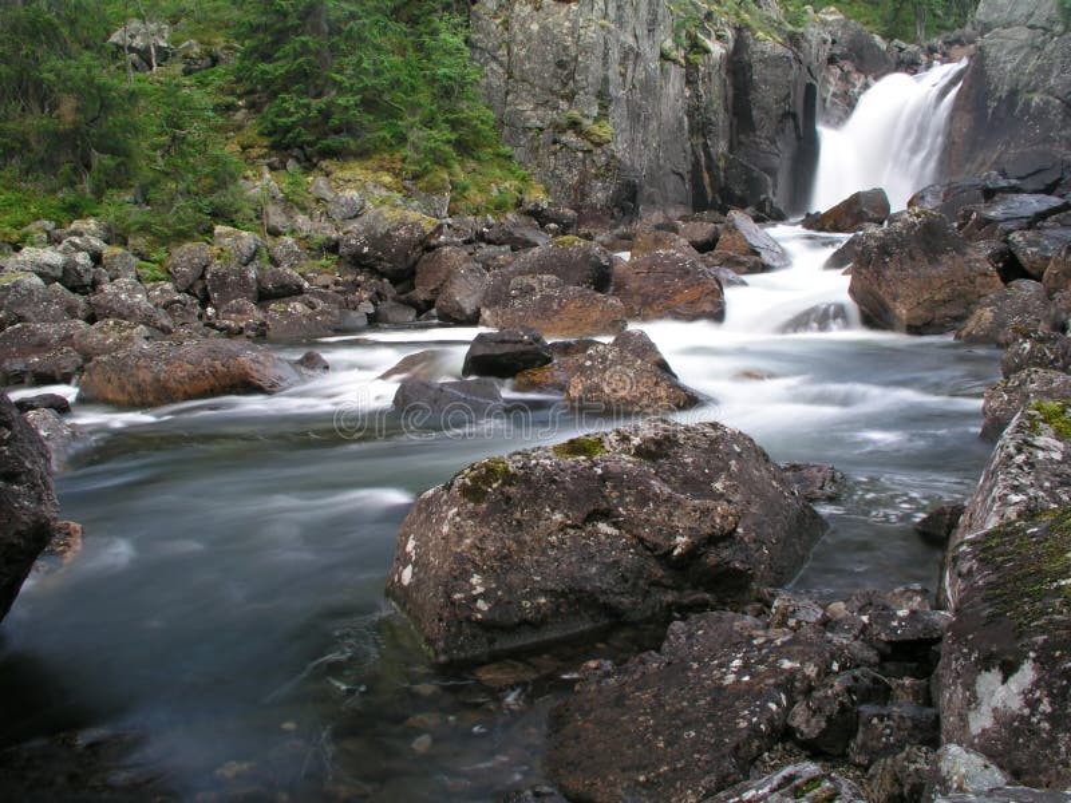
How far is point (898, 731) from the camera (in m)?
3.145
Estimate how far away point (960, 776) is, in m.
2.570
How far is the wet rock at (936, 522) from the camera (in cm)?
589.5
